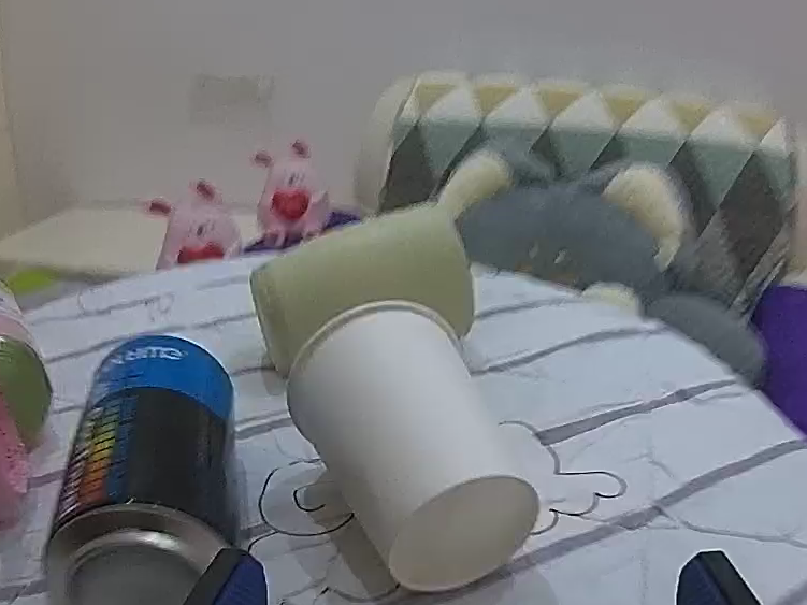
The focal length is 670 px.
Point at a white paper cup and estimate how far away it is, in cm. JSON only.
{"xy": [387, 402], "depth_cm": 21.4}
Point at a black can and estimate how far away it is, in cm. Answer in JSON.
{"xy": [148, 504], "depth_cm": 16.6}
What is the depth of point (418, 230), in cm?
33.2
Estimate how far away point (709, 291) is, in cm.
90.3
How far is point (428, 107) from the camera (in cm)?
104.8
